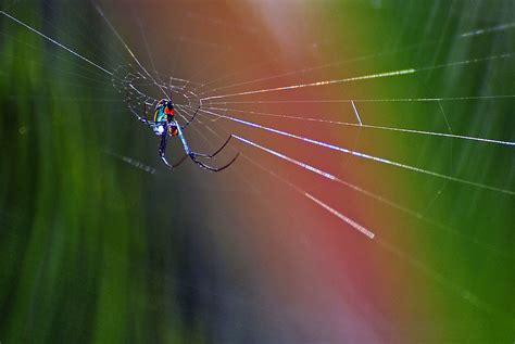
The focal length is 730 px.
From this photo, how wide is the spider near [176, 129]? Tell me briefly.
Around 1.2 cm across.

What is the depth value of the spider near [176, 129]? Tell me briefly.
The depth is 13.2 cm.

